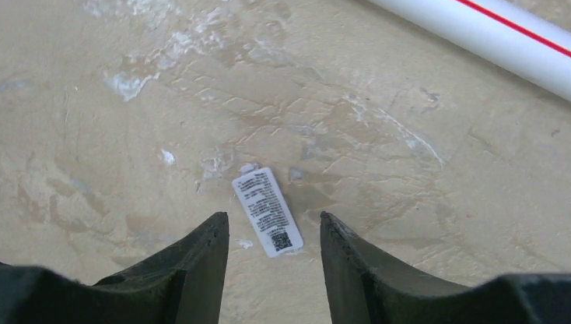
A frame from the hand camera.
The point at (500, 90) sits 18.3 cm from the camera.
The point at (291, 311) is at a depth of 21.9 cm.
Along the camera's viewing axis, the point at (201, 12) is 18.1 cm out.
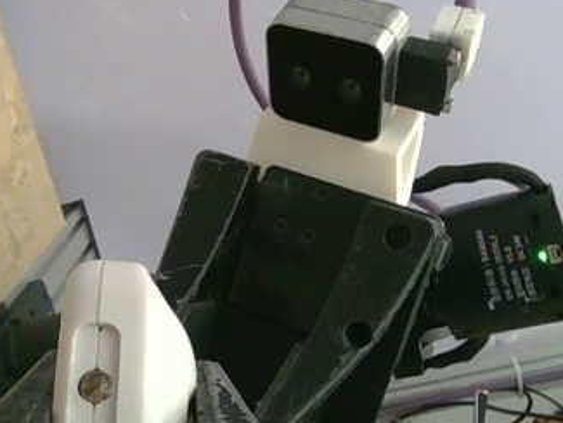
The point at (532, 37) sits 78.1 cm from the camera.
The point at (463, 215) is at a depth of 31.6 cm.
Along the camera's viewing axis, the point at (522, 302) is 30.0 cm out.
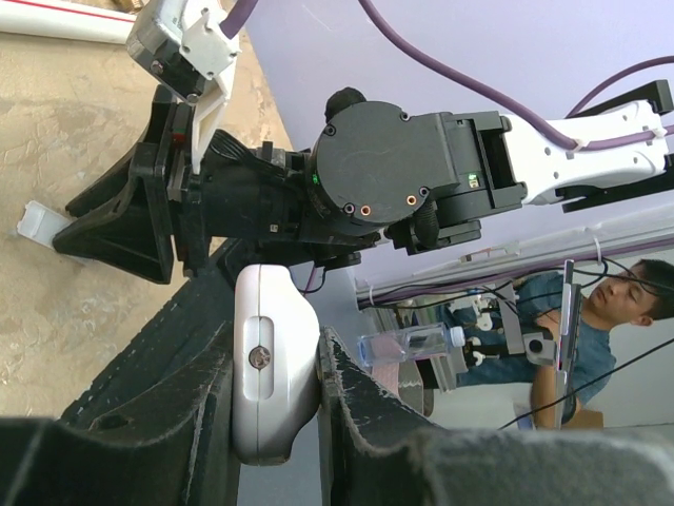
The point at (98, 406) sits 29.8 cm from the camera.
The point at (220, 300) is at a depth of 46.4 cm.
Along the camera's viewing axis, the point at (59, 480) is 3.4 cm out.
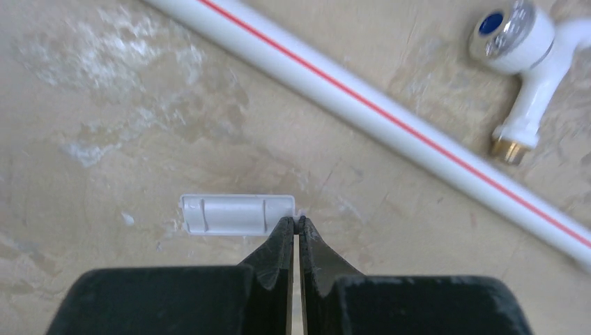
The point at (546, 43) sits 17.5 cm from the camera.
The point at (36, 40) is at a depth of 16.1 cm.
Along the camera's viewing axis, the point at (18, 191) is 17.6 cm out.
